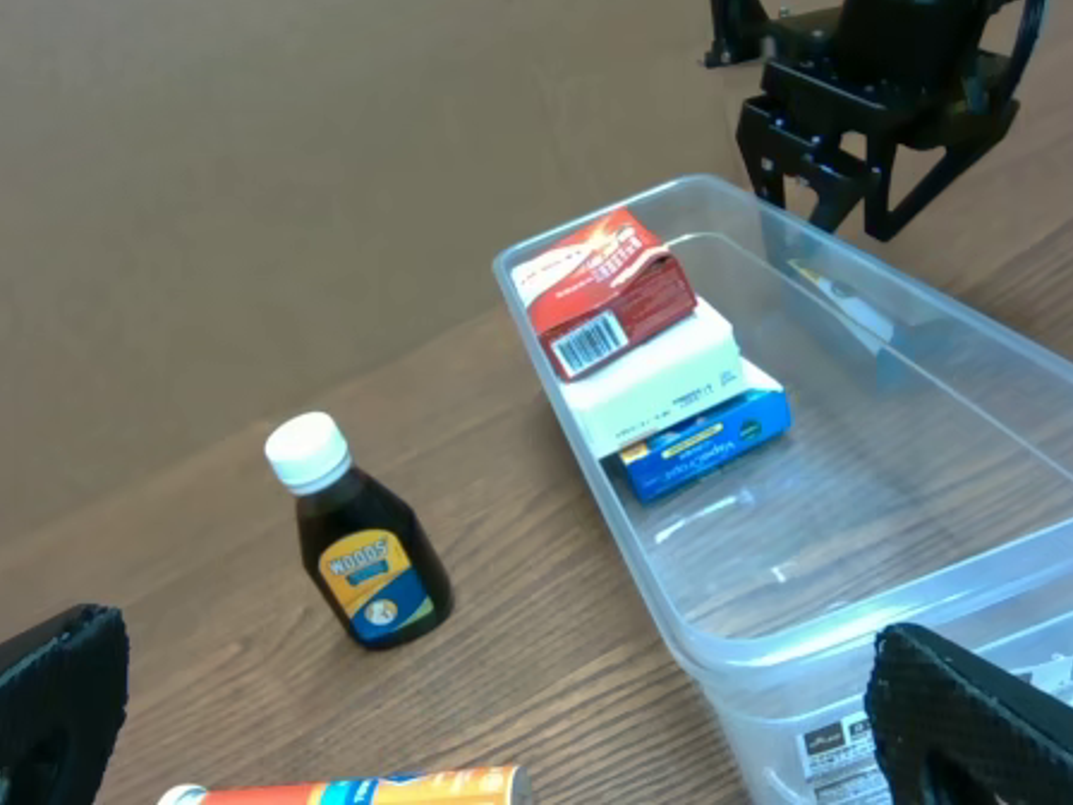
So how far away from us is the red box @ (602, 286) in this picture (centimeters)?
34.7cm.
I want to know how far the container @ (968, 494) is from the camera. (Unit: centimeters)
28.1cm.
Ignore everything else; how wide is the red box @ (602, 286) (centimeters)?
6.8cm.
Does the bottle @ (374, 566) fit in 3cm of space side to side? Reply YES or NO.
NO.
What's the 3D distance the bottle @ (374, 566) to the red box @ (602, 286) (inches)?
6.1in.
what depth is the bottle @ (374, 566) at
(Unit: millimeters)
326mm.
